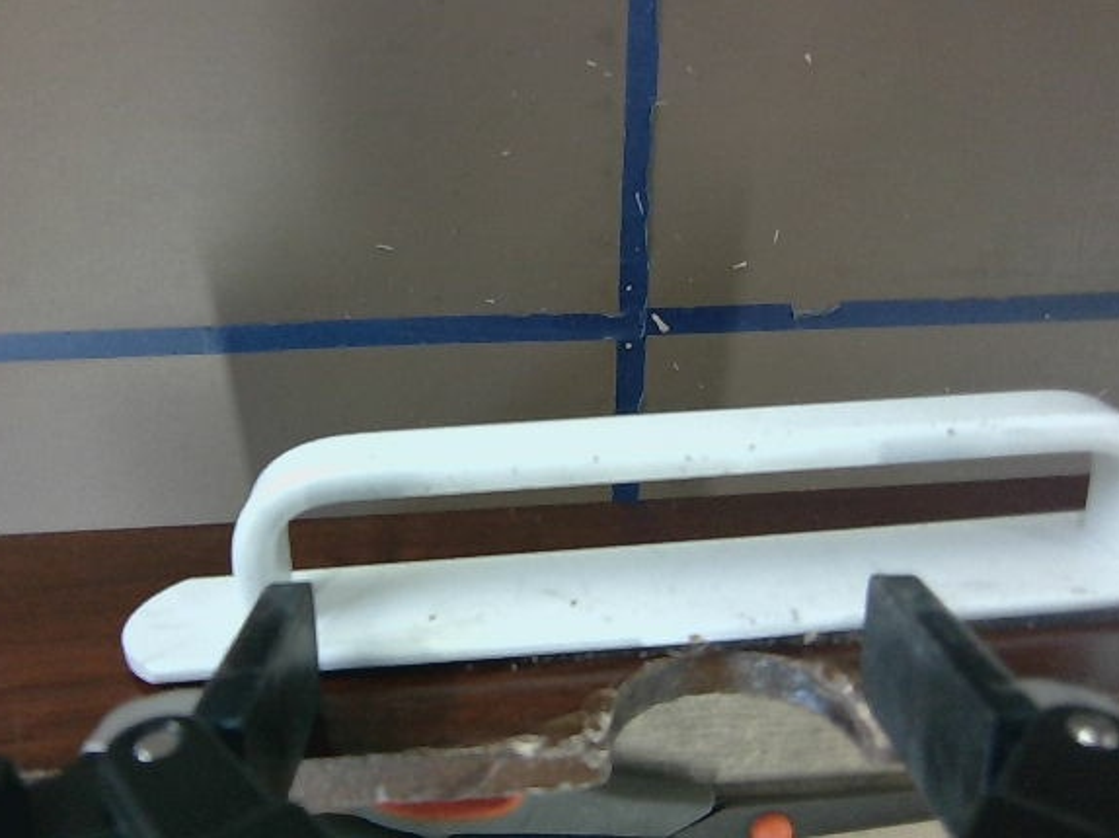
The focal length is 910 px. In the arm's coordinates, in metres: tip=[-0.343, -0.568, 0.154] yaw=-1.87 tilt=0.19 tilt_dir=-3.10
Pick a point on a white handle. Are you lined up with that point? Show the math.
White handle: pixel (669, 447)
Where the gripper would land: (567, 476)
Offset right in the picture ≈ 0.020 m
Offset up in the picture ≈ 0.013 m
Picture right, in the arm's axes = (cos(yaw), sin(yaw)) = (cos(-1.87), sin(-1.87)) = (-0.295, -0.956)
Picture up, in the arm's axes = (-sin(yaw), cos(yaw)) = (0.956, -0.295)
Move = offset right × picture right + offset up × picture up = 0.020 × (-0.295, -0.956) + 0.013 × (0.956, -0.295) = (0.007, -0.023) m
Target = tip + move = (-0.343, -0.568) + (0.007, -0.023) = (-0.336, -0.591) m
Distance to move = √(0.007² + (-0.023)²) = 0.024 m
Lined up (within 0.02 m)? 0.024 ≥ 0.02, so no
